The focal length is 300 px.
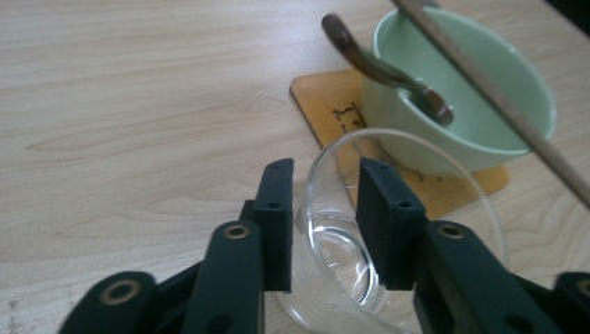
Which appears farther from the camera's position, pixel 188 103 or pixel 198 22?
pixel 198 22

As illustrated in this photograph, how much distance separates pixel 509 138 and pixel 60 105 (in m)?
0.28

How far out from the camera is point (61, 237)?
147 millimetres

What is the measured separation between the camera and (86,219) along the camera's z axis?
154 millimetres

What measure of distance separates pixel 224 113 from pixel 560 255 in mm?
259

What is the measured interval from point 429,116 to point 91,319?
0.656ft

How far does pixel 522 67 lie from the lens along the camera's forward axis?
8.03 inches

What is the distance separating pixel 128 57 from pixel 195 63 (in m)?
0.04

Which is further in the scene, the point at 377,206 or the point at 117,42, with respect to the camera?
the point at 117,42

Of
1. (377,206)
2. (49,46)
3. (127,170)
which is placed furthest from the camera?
(49,46)

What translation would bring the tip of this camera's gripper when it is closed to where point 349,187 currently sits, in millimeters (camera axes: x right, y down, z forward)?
(26, 6, 85)

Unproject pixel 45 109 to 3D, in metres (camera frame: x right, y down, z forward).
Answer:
(-0.150, -0.034, 0.179)

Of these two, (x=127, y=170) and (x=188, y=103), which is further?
(x=188, y=103)

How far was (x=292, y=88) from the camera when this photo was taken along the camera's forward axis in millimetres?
232

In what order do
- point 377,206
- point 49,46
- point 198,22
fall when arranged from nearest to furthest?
point 377,206 → point 49,46 → point 198,22

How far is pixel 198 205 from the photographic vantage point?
171 mm

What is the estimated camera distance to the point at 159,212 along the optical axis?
0.17m

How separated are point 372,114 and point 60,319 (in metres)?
0.19

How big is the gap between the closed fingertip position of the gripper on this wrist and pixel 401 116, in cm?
7.6

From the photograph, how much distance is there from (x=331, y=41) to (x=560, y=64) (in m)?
0.41

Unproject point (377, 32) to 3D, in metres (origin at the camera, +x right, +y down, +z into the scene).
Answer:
(0.049, -0.080, 0.179)

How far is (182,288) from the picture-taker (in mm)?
64

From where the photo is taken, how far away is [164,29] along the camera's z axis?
23.5 cm

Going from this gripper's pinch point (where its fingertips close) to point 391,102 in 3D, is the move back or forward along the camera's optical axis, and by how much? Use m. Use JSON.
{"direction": "forward", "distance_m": 0.049}

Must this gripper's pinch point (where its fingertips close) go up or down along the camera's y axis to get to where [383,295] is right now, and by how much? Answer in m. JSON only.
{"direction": "down", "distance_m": 0.064}

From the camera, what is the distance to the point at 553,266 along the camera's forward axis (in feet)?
0.68

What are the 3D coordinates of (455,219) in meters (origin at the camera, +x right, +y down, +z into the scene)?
(0.111, 0.036, 0.208)
